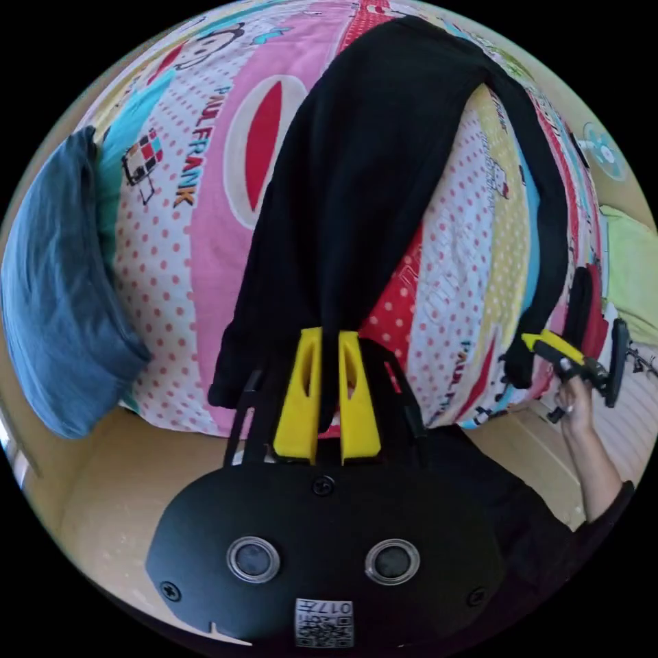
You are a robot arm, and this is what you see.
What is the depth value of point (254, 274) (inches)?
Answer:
Looks like 5.0 inches.
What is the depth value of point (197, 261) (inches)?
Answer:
Looks like 4.7 inches.
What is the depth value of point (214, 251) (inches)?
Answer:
Looks like 4.7 inches.
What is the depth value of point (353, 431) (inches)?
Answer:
Looks like 2.6 inches.
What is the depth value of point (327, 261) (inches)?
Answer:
Looks like 5.0 inches.
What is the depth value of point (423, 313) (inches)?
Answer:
Looks like 6.3 inches.
